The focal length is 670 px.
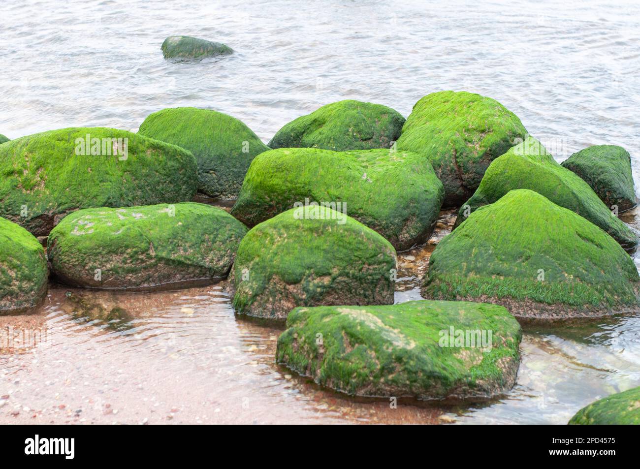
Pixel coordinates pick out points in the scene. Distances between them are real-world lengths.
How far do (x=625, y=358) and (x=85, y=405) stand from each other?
4539mm

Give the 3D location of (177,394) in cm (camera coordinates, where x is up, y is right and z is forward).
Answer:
(-125, -111, 520)

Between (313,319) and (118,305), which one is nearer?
(313,319)

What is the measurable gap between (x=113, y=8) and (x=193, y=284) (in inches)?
739

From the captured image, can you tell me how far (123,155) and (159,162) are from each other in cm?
44

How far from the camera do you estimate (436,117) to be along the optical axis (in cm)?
938

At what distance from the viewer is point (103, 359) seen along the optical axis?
568cm

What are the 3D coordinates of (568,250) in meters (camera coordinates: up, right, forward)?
(-0.16, 2.46, 6.58)

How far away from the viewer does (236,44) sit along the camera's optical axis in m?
19.1

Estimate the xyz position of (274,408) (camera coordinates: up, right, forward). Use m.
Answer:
(-1.32, -0.34, 5.06)

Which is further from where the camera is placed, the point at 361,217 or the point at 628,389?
the point at 361,217

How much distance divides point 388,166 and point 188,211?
7.85ft

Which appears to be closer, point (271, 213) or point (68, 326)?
point (68, 326)

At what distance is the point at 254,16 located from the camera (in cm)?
2142

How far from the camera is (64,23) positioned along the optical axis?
21.3 metres

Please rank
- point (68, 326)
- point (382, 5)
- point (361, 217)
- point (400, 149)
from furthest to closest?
point (382, 5)
point (400, 149)
point (361, 217)
point (68, 326)

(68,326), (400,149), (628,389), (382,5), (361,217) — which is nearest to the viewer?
(628,389)

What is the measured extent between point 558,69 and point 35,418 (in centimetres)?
1499

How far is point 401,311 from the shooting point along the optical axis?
18.5ft

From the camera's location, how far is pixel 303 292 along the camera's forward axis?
6.21 m

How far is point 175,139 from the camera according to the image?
29.9 ft

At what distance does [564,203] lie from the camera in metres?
7.69

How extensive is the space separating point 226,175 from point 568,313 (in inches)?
193
